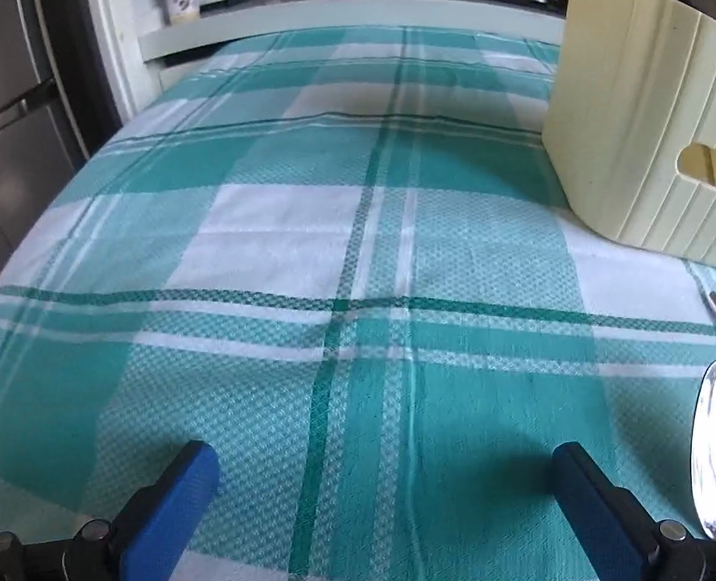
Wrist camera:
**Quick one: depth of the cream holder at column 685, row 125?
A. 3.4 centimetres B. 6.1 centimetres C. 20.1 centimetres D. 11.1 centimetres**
D

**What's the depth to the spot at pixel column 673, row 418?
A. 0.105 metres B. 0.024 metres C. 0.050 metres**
A

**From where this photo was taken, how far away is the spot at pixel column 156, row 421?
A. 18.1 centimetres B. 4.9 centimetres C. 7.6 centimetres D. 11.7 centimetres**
D

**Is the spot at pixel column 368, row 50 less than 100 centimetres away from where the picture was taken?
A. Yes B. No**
A

